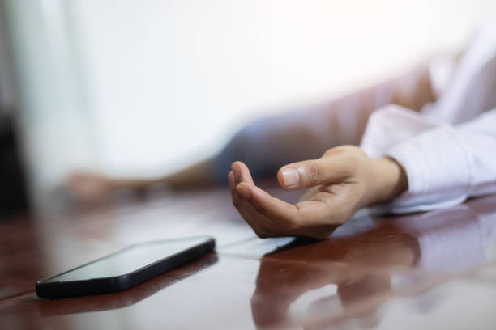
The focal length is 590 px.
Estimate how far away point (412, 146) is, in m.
0.541
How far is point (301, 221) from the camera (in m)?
0.432
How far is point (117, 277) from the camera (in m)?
0.409
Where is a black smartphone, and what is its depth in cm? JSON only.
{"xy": [125, 267], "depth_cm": 43.6}
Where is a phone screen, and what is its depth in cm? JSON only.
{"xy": [128, 260], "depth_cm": 46.3}
